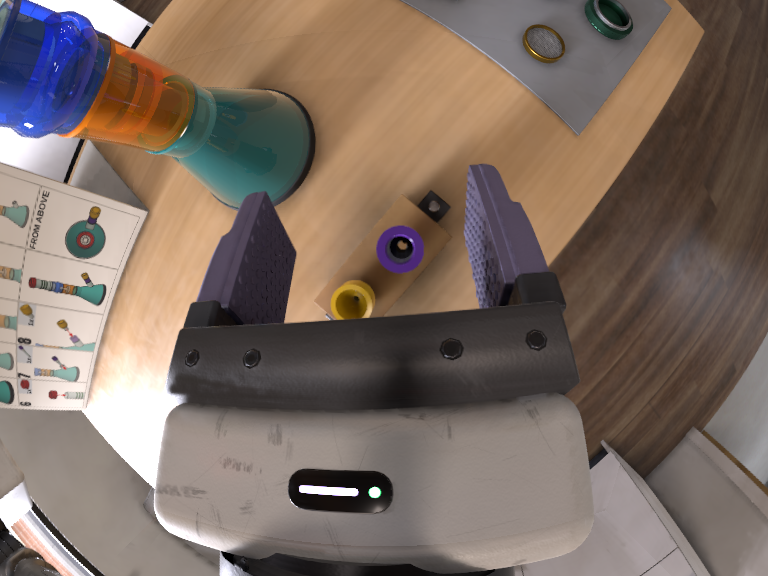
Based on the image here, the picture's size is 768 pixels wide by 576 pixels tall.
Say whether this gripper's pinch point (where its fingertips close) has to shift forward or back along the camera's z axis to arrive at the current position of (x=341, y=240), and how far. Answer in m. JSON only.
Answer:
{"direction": "forward", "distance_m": 0.172}

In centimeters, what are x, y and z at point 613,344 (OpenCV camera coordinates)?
(93.6, 23.0, 110.1)

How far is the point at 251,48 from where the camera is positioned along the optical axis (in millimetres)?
267

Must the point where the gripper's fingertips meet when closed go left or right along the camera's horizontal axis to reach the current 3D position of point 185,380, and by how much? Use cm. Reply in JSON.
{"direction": "left", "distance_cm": 4.3}

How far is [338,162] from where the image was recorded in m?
0.285

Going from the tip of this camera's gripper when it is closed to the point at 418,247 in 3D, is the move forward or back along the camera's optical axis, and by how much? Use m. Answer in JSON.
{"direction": "forward", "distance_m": 0.049}

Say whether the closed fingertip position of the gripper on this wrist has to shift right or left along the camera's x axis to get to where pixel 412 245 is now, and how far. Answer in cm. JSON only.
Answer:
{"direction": "right", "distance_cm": 2.2}

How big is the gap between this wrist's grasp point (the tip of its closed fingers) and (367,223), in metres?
0.169

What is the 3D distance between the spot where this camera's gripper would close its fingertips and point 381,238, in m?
0.050

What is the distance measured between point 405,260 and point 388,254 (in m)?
0.011

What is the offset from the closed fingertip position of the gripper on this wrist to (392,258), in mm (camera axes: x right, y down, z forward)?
(10, 13, 57)

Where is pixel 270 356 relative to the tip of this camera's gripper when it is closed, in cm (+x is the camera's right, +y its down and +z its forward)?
(-2.0, 4.5, -6.0)

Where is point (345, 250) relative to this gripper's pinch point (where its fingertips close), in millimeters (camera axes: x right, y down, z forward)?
(-31, -4, 173)

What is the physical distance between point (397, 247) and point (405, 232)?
0.038 metres

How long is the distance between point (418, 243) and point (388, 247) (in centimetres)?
2.1

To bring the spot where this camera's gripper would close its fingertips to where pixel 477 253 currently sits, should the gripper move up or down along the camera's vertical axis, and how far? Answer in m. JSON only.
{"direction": "down", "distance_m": 0.018}

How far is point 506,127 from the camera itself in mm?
264

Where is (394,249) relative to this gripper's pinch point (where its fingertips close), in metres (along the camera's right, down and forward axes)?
(0.011, 0.007, 0.070)

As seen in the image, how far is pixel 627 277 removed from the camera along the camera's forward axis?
1.046m

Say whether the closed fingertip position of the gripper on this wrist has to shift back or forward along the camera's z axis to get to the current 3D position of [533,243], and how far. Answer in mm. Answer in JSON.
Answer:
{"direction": "back", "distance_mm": 44}
